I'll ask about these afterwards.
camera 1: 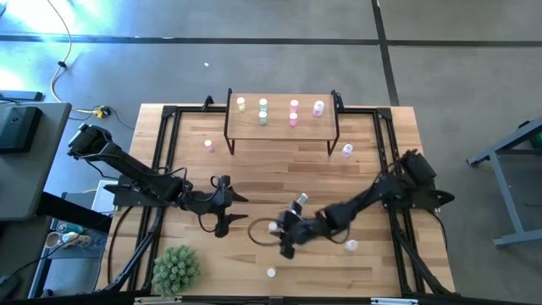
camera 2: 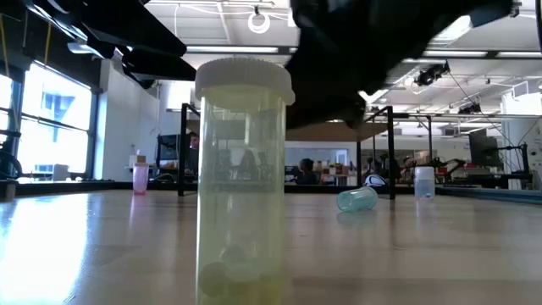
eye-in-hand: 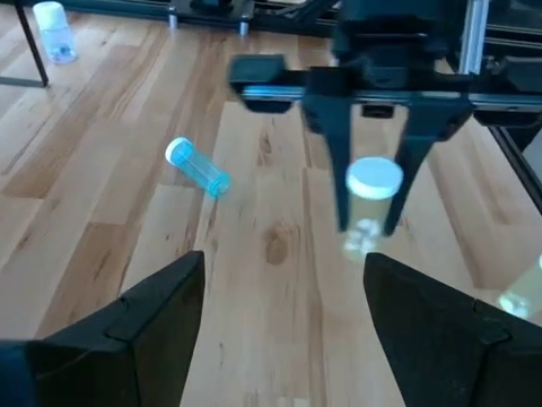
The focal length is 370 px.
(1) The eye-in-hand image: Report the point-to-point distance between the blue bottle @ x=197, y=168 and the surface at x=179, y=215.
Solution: 4.6 cm
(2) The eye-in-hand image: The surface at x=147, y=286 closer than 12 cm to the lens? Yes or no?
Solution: Yes
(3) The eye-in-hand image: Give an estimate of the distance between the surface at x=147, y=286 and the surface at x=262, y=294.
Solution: 19.4 cm
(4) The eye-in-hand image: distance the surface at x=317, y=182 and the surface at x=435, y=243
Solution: 11.6 cm
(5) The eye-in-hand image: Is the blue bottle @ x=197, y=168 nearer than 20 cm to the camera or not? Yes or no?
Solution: No
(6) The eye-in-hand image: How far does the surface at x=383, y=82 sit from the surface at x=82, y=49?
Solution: 43.6 cm
